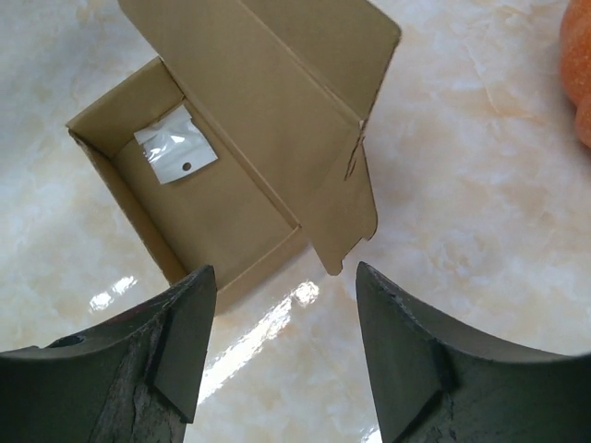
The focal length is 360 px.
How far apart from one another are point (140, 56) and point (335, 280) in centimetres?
28.1

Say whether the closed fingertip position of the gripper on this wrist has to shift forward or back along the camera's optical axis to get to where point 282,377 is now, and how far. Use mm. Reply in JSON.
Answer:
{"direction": "forward", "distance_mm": 113}

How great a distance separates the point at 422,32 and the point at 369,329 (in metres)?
0.291

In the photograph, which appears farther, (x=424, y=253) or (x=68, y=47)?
(x=68, y=47)

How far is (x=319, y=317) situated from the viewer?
10.59 inches

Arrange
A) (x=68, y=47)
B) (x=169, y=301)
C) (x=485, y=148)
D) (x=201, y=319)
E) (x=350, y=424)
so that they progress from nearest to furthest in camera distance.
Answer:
(x=169, y=301) → (x=201, y=319) → (x=350, y=424) → (x=485, y=148) → (x=68, y=47)

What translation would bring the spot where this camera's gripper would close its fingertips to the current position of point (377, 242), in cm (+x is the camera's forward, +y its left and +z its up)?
(12.8, -6.6, 0.7)

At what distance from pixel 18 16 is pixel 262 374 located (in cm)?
43.9

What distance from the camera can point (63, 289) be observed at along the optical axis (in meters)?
0.300

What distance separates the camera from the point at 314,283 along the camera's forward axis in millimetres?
275

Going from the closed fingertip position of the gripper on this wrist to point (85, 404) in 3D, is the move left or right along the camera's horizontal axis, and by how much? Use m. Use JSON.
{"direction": "left", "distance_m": 0.029}

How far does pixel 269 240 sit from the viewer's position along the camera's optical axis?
28.8cm

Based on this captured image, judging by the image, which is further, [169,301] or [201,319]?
[201,319]

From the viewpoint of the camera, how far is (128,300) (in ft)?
0.953

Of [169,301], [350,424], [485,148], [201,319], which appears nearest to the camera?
[169,301]

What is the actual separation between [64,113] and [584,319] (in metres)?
0.464

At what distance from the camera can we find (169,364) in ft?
0.300

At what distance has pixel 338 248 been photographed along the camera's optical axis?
0.671 feet

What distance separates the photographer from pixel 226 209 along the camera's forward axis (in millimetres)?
298

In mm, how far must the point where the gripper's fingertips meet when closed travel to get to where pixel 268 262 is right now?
103

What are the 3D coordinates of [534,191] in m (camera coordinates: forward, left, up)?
(0.271, -0.181, 0.025)

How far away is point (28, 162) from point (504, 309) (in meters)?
0.422

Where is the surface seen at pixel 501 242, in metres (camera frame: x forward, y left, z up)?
(0.266, -0.153, -0.013)

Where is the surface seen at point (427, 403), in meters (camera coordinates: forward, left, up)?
(0.074, -0.027, -0.037)

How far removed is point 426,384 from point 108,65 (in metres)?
0.393

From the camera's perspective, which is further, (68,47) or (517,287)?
(68,47)

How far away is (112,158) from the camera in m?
0.319
